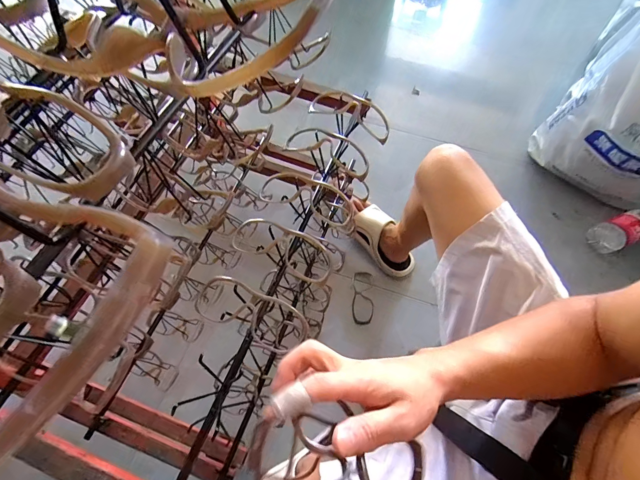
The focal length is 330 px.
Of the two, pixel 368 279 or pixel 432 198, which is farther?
pixel 368 279

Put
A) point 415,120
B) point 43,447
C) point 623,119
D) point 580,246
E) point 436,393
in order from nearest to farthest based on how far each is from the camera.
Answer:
1. point 436,393
2. point 43,447
3. point 623,119
4. point 580,246
5. point 415,120

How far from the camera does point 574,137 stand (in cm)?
104.5

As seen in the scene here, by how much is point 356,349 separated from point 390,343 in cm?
9.6

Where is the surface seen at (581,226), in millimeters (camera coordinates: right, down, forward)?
(835, -44, 1055)

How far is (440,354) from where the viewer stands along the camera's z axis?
0.311m

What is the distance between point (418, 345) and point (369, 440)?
2.261 feet

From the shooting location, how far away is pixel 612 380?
13.10 inches

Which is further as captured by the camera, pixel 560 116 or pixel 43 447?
pixel 560 116

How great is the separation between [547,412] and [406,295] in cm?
58.9

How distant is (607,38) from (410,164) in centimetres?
135.6

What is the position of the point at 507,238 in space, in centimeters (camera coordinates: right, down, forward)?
(25.7, -0.1, 45.1)

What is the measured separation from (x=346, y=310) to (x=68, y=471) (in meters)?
0.633

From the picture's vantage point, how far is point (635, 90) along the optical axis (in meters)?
0.825

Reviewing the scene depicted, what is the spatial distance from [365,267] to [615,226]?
778mm

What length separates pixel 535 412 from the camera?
364 millimetres

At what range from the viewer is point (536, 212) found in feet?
3.678

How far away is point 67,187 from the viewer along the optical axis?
18.7cm

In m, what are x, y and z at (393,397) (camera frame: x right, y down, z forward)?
(0.058, 0.124, 0.261)

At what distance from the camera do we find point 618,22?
1631mm

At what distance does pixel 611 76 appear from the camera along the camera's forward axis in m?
0.885

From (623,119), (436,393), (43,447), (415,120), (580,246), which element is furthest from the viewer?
(415,120)
